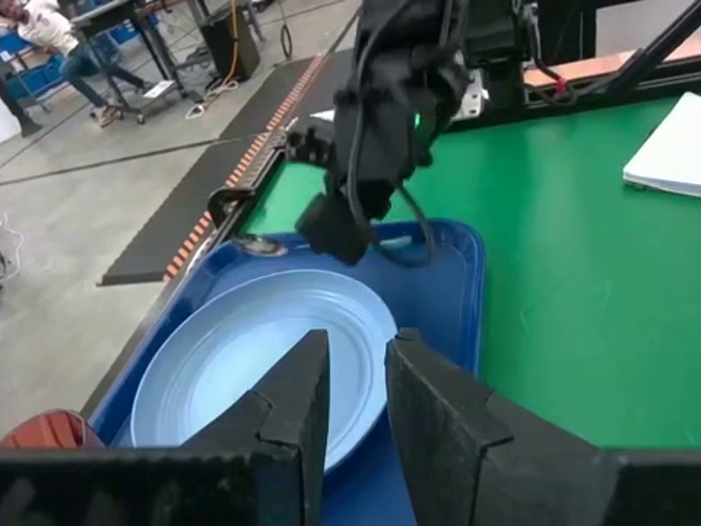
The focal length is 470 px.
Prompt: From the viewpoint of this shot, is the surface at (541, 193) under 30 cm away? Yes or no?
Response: No.

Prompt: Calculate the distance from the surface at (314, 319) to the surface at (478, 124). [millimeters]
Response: 410 mm.

